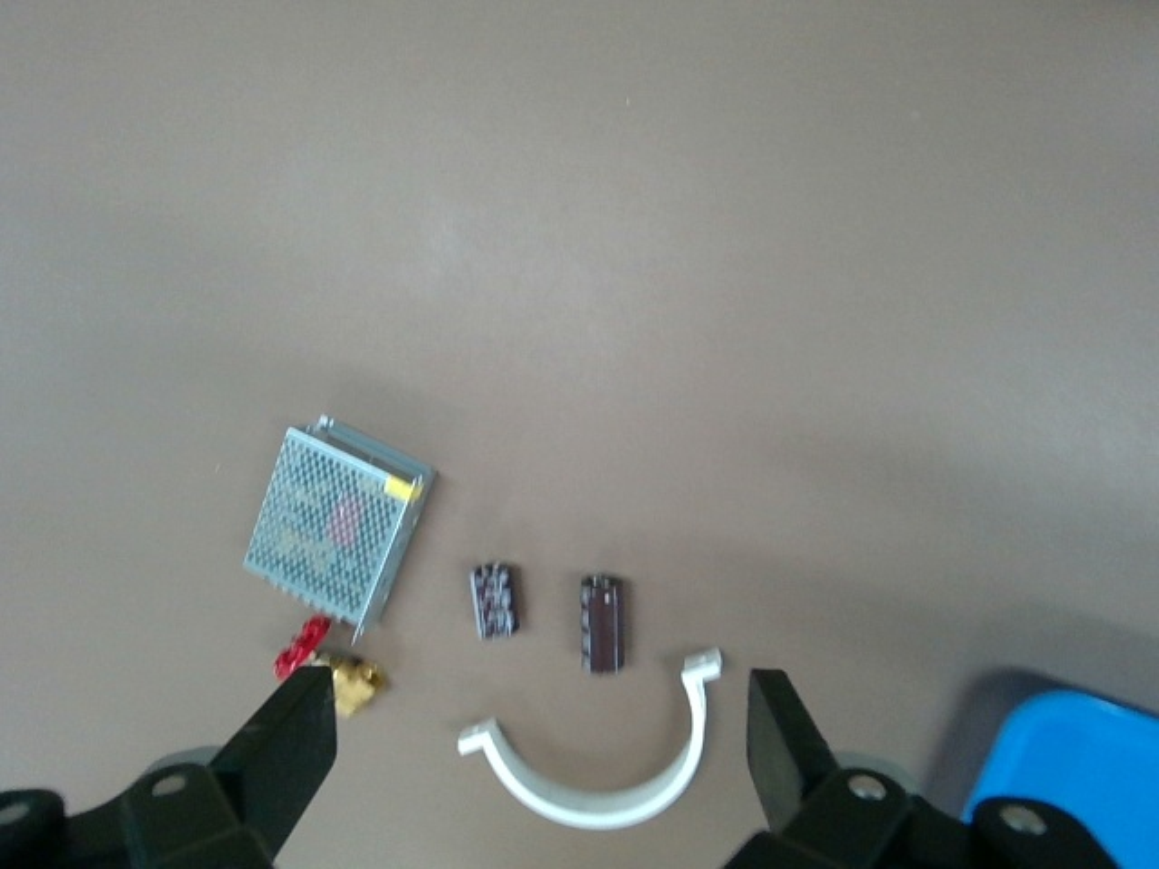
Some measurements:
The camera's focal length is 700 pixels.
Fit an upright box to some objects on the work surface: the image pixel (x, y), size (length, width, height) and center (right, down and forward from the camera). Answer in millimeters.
1. black cylindrical capacitor: [602, 594]; [64, 27, 24]; [17, 129, 482] mm
2. white curved plastic part: [556, 802]; [197, 101, 25]; [20, 224, 491] mm

